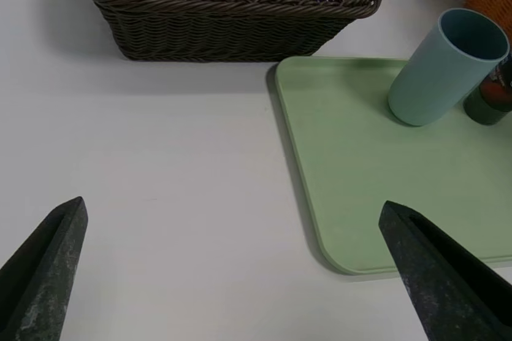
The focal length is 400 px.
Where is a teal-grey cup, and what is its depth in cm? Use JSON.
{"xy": [433, 95], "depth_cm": 40.6}
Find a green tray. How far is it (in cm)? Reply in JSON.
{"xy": [498, 180], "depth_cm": 43.6}
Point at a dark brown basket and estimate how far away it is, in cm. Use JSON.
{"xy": [166, 29], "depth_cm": 39.2}
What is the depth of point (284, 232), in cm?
37.2
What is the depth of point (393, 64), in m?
0.49
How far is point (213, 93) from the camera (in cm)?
43.7
